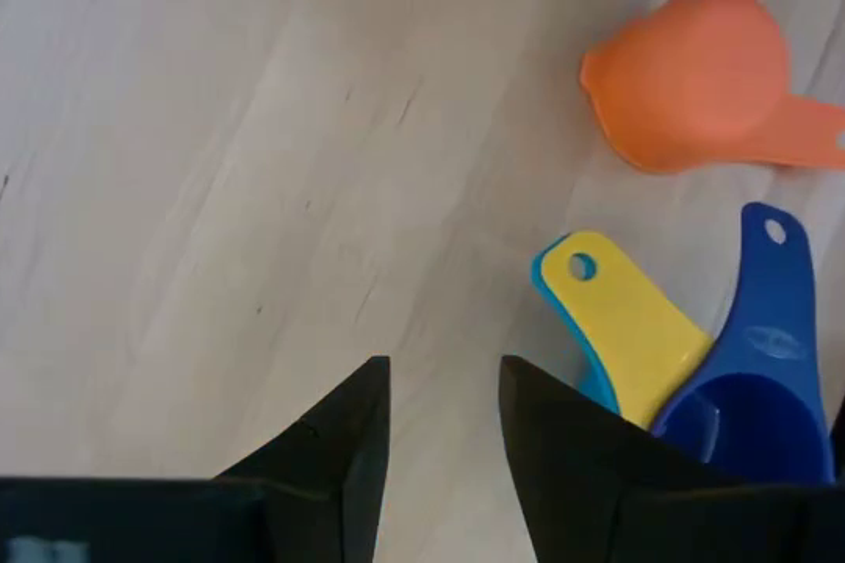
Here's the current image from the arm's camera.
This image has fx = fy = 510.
[request] With columns numbered from the left edge, is the column shift that would bring the orange plastic measuring cup to the centre negative or positive?
[reply] negative
[request] Does moving the orange plastic measuring cup to the image centre require increasing its x-coordinate?
[reply] no
[request] For the shortest reach from an image edge to the yellow handle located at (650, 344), should the arm enter from the left or right edge?
[reply] right
[request] Plotting raw top-origin pixel (x, y) centers on a standard y-up chart, which point sits nearer the chart's bottom, the orange plastic measuring cup or the yellow handle?
[reply] the orange plastic measuring cup
[request] If you stood opposite the camera facing the lens, which side is the yellow handle on, right or left?
[reply] left
